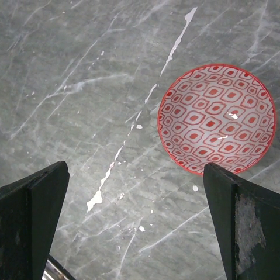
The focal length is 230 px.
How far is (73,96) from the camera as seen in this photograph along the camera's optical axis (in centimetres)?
36.5

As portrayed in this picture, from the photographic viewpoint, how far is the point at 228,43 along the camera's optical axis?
0.933ft

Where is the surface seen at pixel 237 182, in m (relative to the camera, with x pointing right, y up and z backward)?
(0.045, -0.020, -0.104)

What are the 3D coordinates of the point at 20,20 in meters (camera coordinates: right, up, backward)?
(-0.215, 0.214, -0.411)

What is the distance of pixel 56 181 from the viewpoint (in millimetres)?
127

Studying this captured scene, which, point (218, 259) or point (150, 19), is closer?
point (218, 259)

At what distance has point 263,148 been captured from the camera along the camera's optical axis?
0.715 ft

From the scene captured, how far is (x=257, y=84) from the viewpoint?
0.221 m

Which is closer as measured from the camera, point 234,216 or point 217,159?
point 234,216

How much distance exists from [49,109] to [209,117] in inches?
10.03

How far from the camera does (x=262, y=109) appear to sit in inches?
9.05

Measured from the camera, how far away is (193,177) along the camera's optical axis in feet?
0.969

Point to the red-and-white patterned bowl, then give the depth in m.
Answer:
(216, 120), 0.279 m

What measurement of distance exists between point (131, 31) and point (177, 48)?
0.076 m

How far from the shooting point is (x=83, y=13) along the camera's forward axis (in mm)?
363

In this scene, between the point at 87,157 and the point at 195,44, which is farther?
the point at 87,157

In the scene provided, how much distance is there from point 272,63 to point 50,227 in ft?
0.934

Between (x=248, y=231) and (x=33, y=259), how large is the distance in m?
0.092
